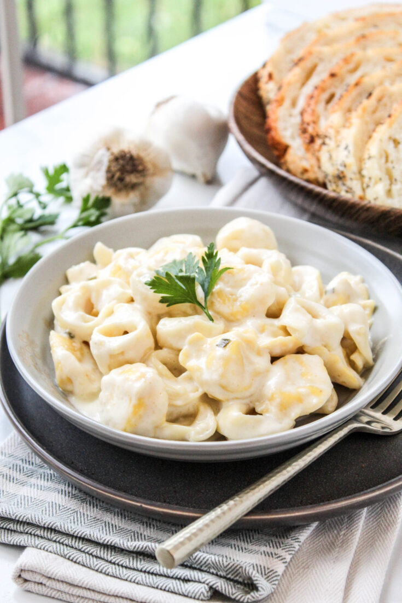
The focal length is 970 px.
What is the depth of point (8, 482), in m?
0.47
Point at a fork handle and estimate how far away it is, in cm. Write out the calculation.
Location: (243, 502)
Opposite edges: (159, 562), (355, 421)
Apparent size = sqrt((355 - 159)**2 + (562 - 421)**2) = 241 px
Physical size ~ 10.3 cm
Distance from the camera = focal length * physical size / apparent size = 970 * 10.3 / 241 = 41.5 cm
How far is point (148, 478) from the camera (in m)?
0.45
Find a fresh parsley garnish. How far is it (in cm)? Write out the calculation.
Location: (187, 278)
Opposite edges: (155, 293), (231, 267)
Apparent size = sqrt((231 - 155)**2 + (293 - 267)**2) = 80 px
Physical size ~ 4.1 cm
Distance from the camera = focal length * physical size / apparent size = 970 * 4.1 / 80 = 49.7 cm
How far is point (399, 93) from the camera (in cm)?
65.3
